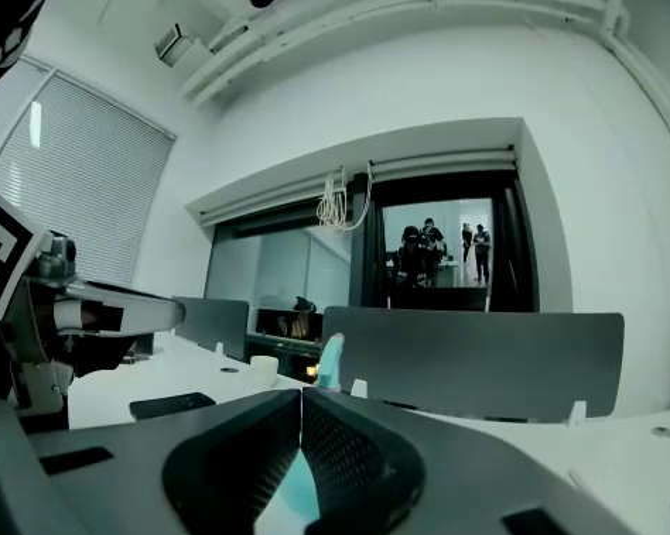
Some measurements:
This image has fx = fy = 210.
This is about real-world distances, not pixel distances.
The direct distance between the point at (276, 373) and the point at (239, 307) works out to 35 centimetres.
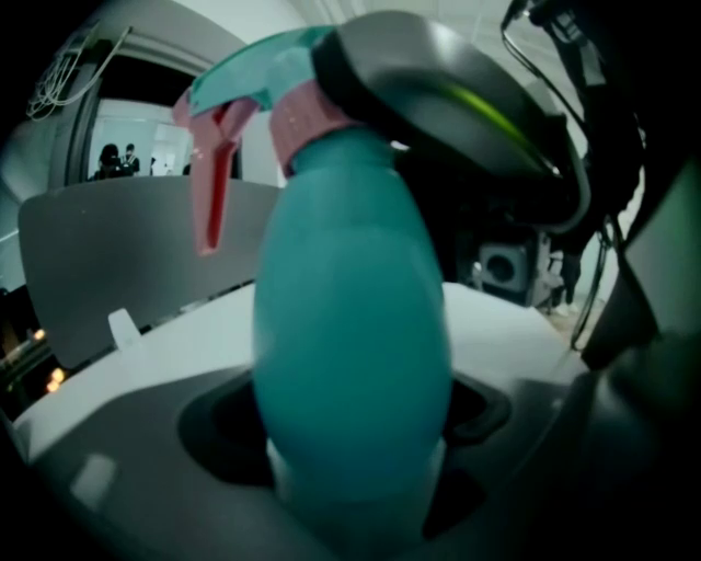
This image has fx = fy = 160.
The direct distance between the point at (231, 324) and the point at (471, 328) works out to 33 centimetres.
